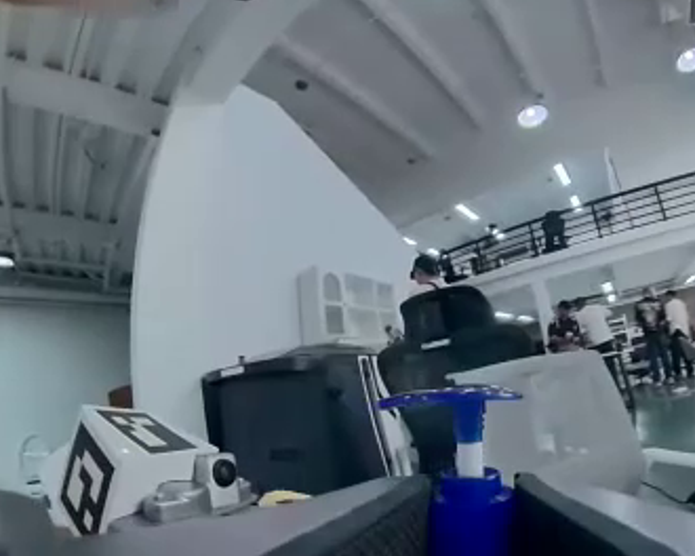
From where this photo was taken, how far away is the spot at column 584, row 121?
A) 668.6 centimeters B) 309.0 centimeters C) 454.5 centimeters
C
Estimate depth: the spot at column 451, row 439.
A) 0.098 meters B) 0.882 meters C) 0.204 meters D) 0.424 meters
B
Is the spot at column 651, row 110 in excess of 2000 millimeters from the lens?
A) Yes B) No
A
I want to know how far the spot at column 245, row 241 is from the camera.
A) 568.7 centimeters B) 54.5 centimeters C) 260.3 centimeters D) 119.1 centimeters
C
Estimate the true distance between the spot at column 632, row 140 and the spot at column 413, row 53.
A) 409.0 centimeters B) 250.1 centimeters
A
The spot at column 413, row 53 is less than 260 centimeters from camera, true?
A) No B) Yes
A
